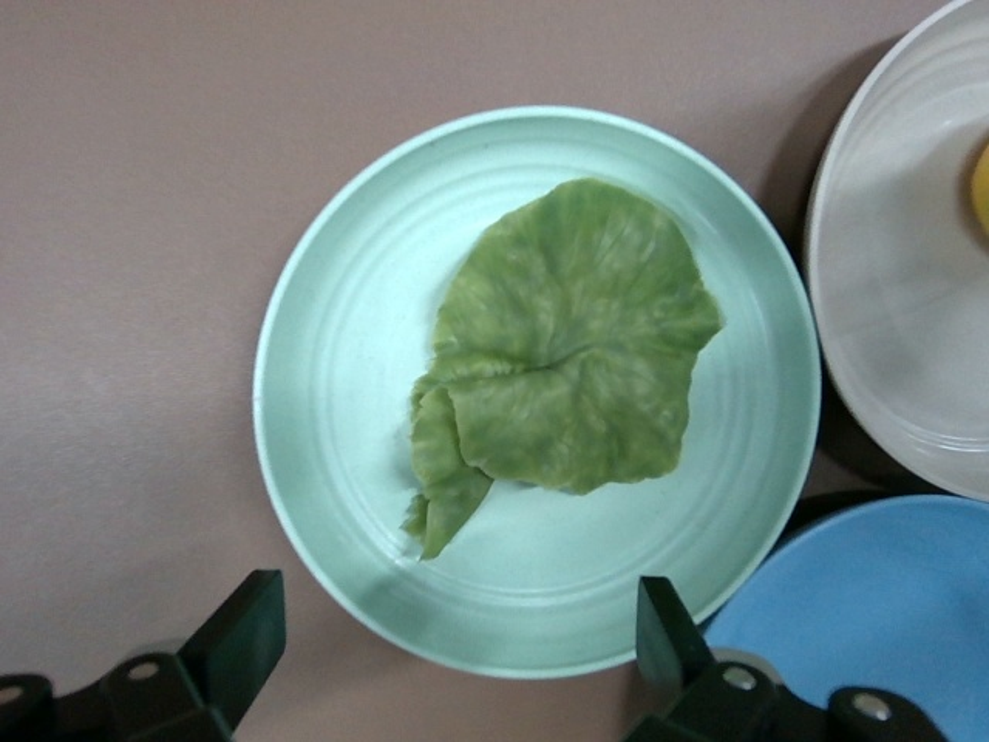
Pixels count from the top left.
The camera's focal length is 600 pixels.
Must the jaws be moved left so they line up with the wrinkly green lettuce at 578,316?
1: Yes 2: No
2
Find the gripper-frame vertical offset from the pointing axis to the wrinkly green lettuce.
1: up by 8.0 cm 2: down by 8.0 cm
1
Is the blue plate at 873,599 sitting left or right of the fingertips?
1: left 2: right
2
If we only count the gripper's forward direction, how far is the blue plate at 873,599 from the fingertips?
1: 4.6 cm 2: 9.2 cm
2
